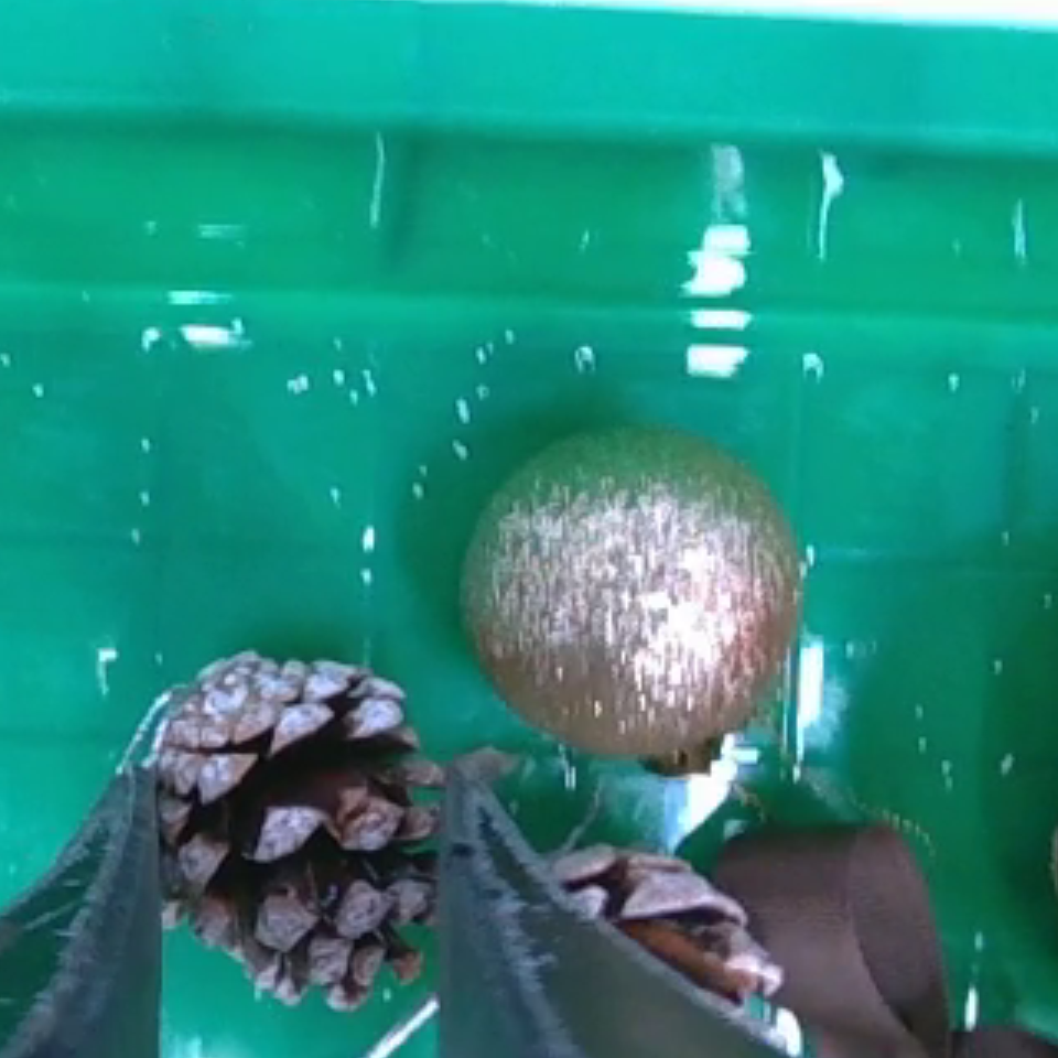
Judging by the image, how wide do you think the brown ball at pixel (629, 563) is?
3.5 cm.
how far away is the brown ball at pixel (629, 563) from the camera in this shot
13.5 cm.
